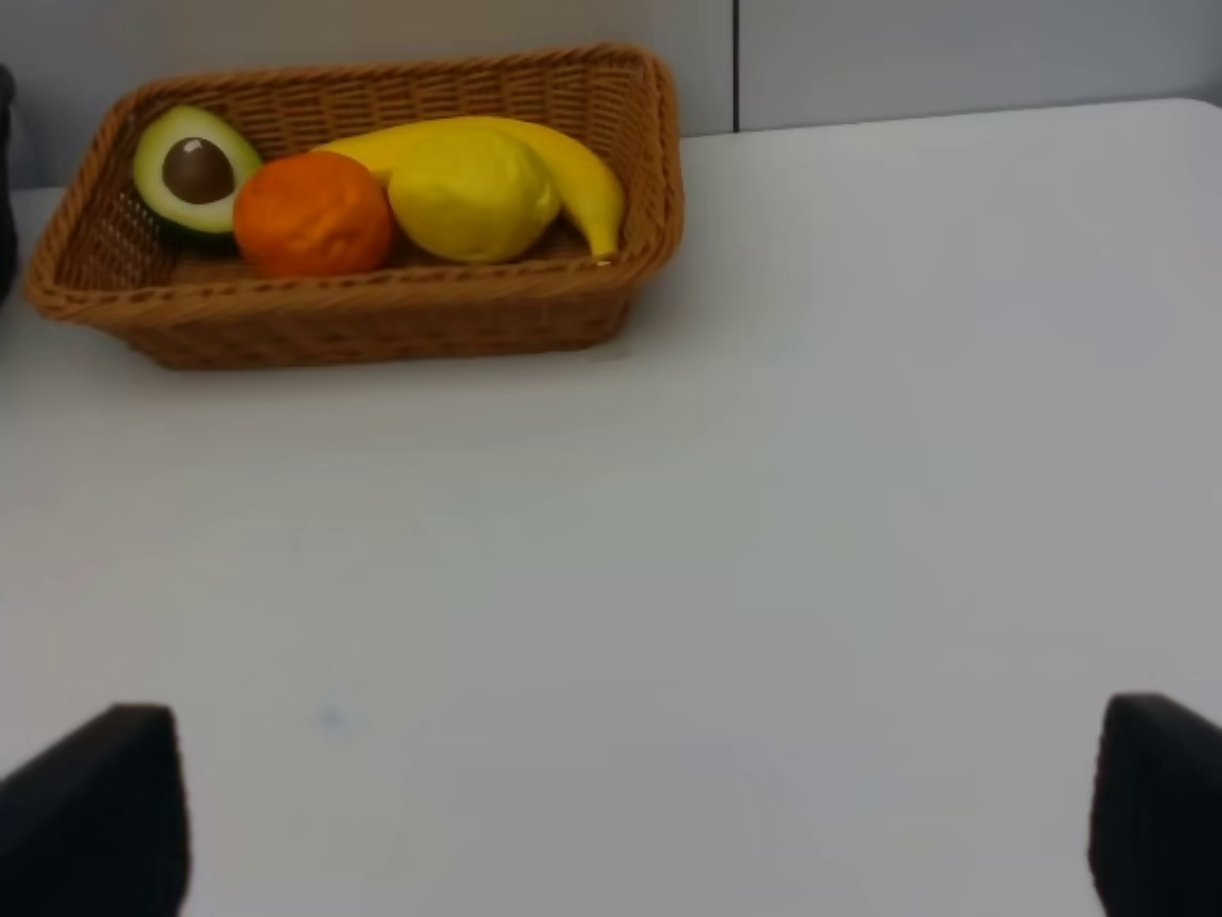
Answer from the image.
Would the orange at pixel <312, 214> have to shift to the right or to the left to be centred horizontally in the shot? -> right
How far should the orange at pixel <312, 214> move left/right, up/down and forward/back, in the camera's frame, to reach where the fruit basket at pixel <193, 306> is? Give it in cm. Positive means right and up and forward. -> [-4.0, -4.8, -4.1]
